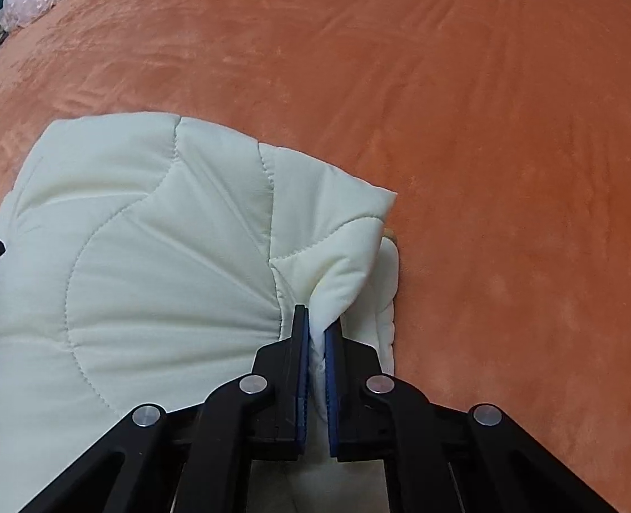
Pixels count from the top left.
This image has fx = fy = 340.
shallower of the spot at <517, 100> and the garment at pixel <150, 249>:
the garment at pixel <150, 249>
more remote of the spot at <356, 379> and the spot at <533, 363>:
the spot at <533, 363>
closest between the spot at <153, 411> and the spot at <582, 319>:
the spot at <153, 411>
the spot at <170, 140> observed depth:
134 millimetres
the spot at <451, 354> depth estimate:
152 millimetres
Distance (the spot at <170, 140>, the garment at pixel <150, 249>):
49 millimetres
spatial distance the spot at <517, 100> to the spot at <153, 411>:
284 millimetres
